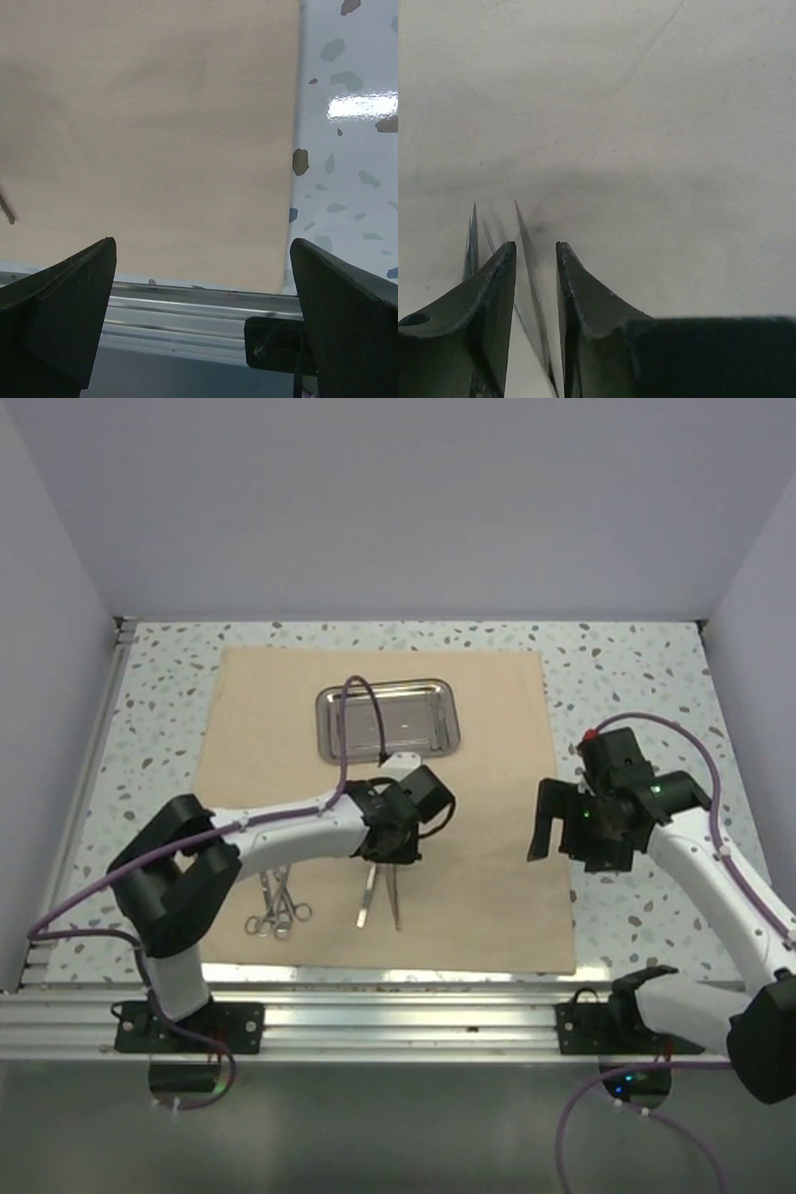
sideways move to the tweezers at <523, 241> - 0.3 in to the left
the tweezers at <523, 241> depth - 6.7 in
